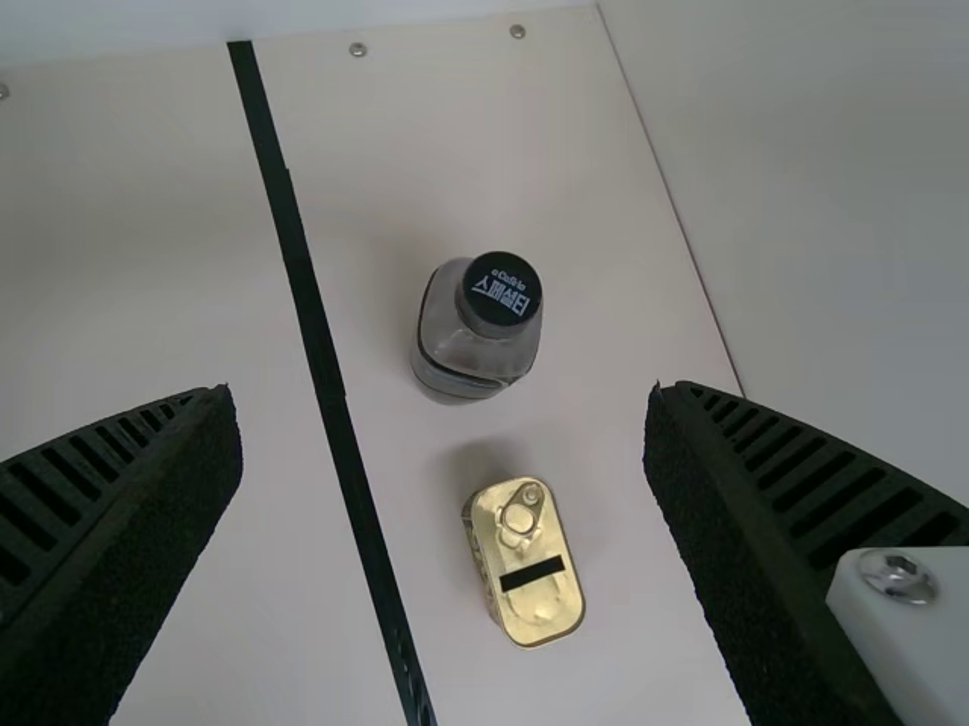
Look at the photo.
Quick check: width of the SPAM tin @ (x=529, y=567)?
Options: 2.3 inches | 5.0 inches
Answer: 2.3 inches
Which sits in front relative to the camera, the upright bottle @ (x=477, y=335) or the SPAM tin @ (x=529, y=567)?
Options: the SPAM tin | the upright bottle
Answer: the upright bottle
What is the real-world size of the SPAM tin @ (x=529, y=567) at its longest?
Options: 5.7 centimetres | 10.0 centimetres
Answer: 10.0 centimetres
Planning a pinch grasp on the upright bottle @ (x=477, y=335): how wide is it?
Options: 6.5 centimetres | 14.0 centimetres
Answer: 6.5 centimetres
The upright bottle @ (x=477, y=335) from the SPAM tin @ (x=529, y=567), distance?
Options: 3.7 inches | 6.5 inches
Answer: 6.5 inches
